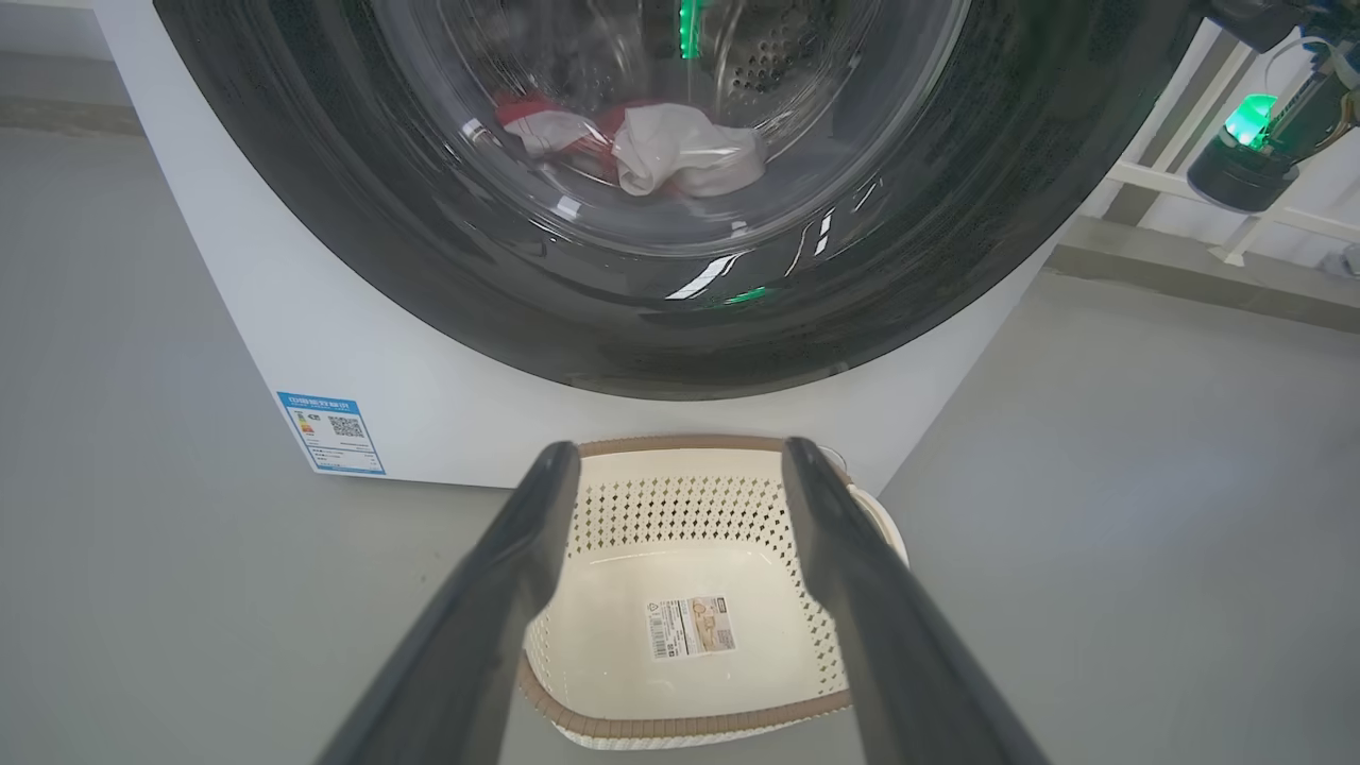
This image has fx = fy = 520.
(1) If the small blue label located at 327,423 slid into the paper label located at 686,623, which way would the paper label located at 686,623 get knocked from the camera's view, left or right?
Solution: Right.
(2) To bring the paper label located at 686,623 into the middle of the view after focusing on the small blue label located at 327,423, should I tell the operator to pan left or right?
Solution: Right.
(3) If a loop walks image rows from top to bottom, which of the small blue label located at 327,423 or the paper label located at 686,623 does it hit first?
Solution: The small blue label.
